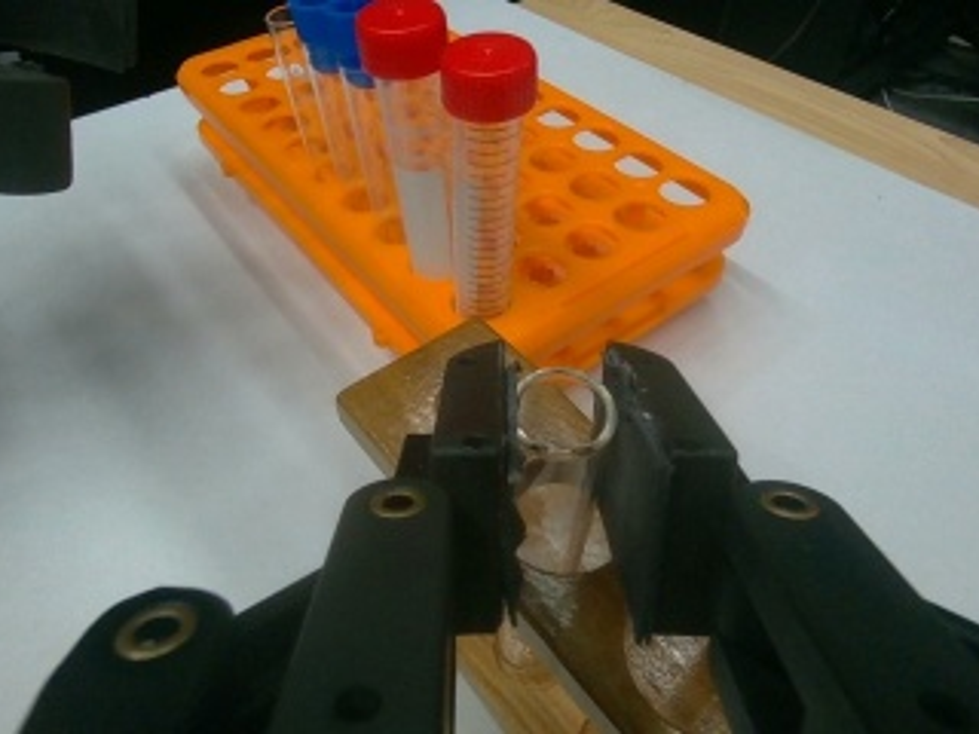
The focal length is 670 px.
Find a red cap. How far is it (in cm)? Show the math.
Location: (487, 65)
Edge pixels: (442, 77), (536, 77)
Apparent span = 536 − 442 = 94 px
Physical span ≈ 2.0 cm
Distance from the camera = focal length × physical span / apparent span = 670 × 2.0 / 94 = 14.3 cm
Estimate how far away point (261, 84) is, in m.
0.296
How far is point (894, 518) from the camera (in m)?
0.201
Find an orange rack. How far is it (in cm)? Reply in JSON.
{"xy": [631, 221], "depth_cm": 23.2}
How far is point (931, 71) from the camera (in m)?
1.663
